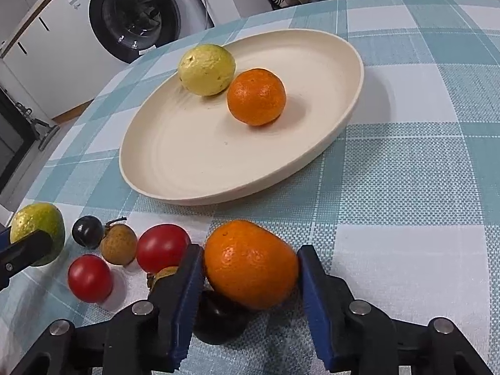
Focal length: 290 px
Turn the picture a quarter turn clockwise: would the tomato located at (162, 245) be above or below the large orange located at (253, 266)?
Above.

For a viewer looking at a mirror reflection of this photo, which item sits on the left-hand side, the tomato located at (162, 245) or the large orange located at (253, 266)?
The large orange.

